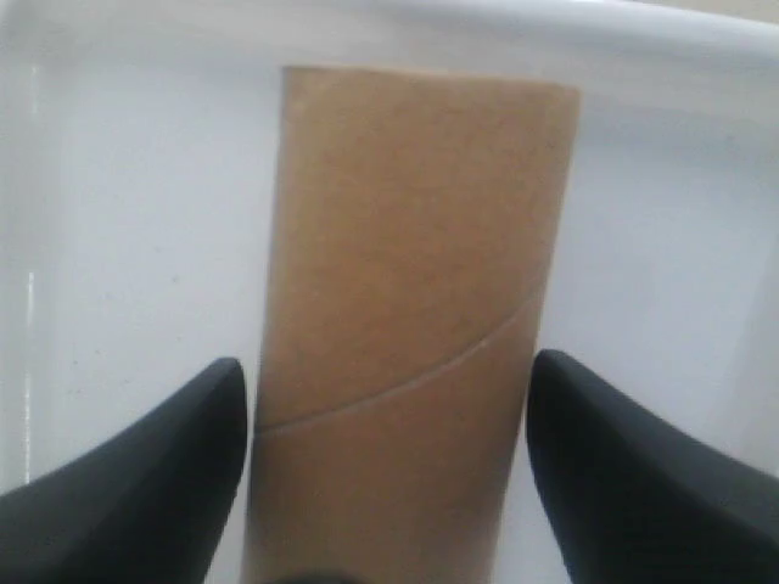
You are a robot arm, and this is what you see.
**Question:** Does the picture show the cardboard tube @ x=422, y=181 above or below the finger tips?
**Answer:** above

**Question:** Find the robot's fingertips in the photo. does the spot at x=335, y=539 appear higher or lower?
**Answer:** lower

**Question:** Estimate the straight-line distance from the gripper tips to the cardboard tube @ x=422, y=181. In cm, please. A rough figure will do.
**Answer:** 6 cm

